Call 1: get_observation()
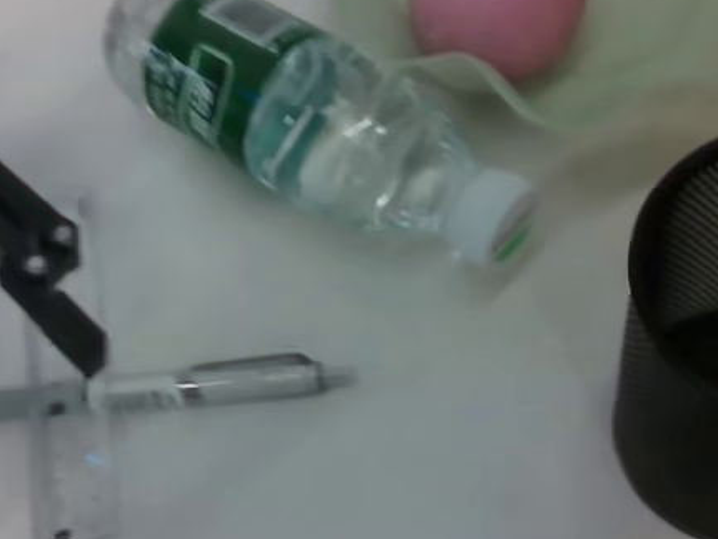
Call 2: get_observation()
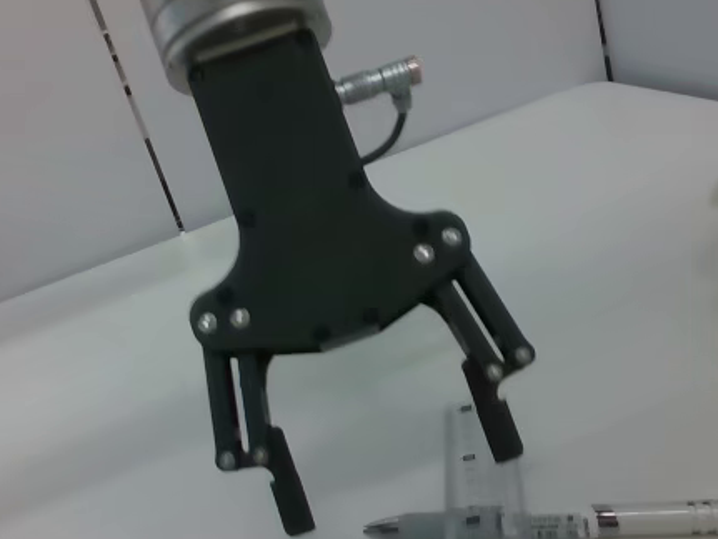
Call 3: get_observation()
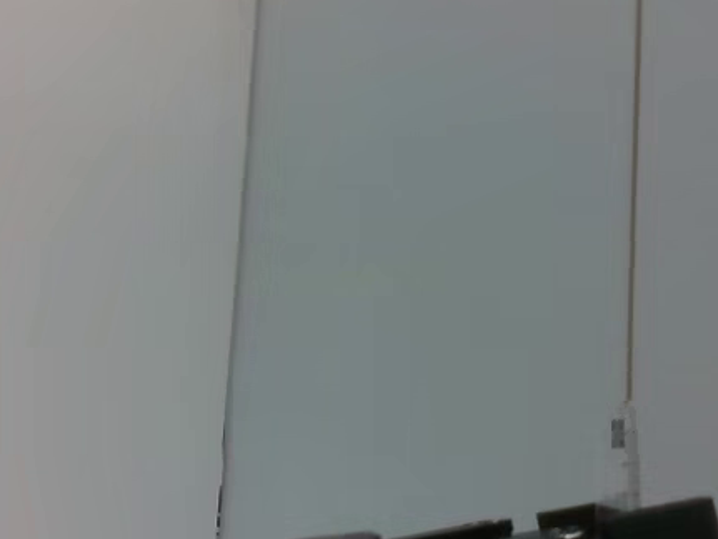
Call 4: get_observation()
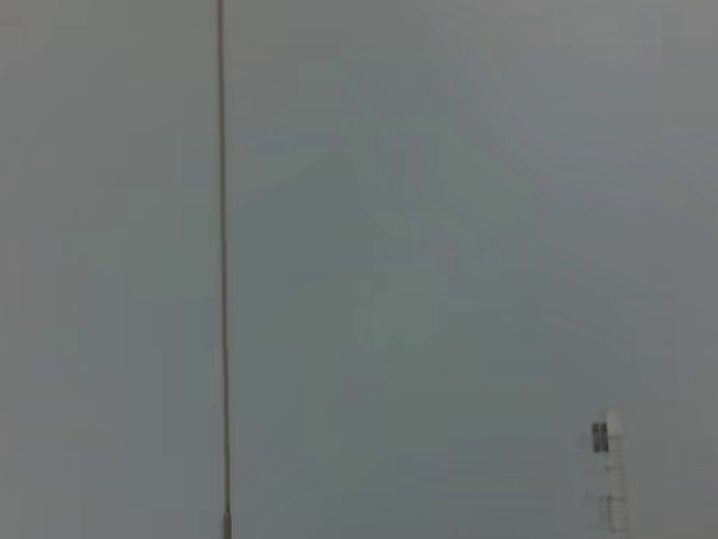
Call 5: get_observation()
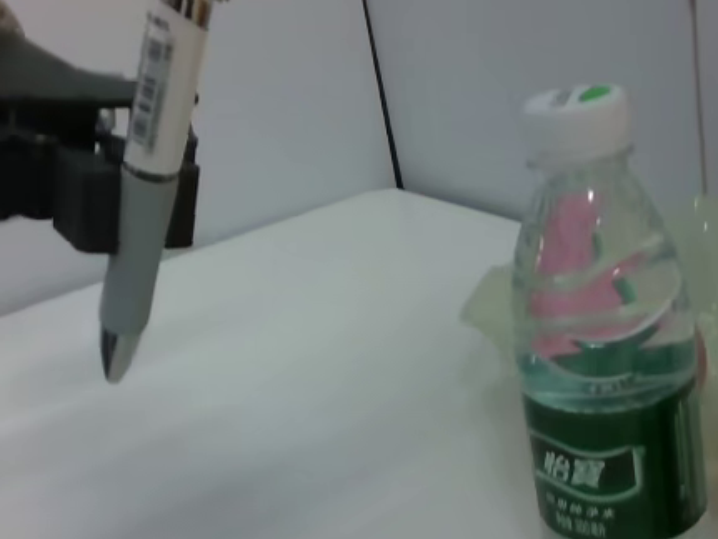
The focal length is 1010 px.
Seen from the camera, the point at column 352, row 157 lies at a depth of 36.8in.
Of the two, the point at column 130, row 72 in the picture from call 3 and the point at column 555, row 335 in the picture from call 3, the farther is the point at column 130, row 72 in the picture from call 3.
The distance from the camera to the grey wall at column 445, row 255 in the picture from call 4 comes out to 16.4in.
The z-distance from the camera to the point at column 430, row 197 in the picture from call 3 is 26.9in.
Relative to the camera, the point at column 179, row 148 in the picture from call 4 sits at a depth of 20.3in.
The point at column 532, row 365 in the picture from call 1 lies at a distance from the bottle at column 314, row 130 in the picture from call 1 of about 4.3in.
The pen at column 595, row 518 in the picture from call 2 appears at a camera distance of 13.9in.
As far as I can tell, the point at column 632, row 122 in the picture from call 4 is 14.9in from the camera.
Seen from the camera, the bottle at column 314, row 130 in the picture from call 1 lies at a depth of 13.7in.
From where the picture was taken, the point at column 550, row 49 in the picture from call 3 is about 24.4in away.
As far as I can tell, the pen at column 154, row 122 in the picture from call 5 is 12.1in from the camera.
